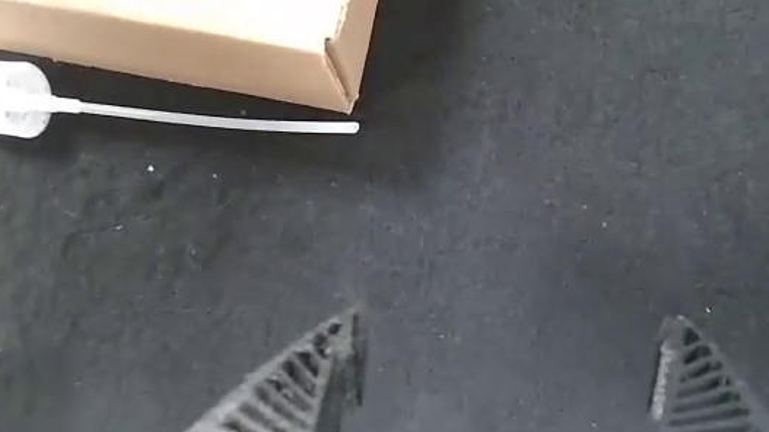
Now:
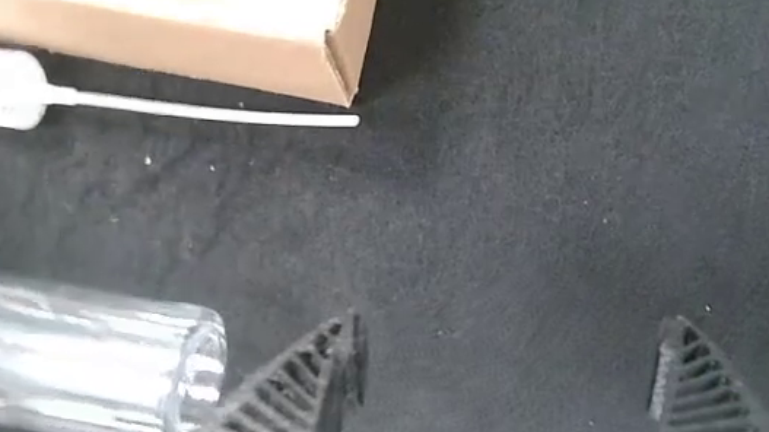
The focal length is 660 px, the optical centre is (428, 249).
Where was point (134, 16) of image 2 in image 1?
[138, 26]
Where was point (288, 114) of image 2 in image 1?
[289, 122]
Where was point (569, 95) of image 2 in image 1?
[568, 100]
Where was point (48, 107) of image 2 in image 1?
[53, 115]
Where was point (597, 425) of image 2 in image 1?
[598, 427]
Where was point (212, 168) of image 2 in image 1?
[214, 176]
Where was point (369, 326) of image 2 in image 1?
[370, 328]
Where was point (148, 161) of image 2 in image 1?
[151, 169]
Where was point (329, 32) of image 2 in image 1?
[329, 41]
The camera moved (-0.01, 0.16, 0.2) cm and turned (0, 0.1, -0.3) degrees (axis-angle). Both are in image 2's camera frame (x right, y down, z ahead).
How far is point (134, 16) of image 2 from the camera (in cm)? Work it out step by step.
Match in image 1: (138, 26)
Lens distortion: small
Without the rotation = (138, 26) rotated by (0, -0.1, 0.3) degrees = (138, 24)
Shift in y = 24 - 16 = 8 px, too small to triangulate
Depth by eye ≈ 17.3 cm
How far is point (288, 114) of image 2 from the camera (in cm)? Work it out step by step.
Match in image 1: (289, 122)
Lens distortion: small
Without the rotation = (289, 122) rotated by (0, -0.1, 0.3) degrees = (288, 121)
Shift in y = 121 - 114 = 7 px, too small to triangulate
Depth by eye ≈ 21.1 cm
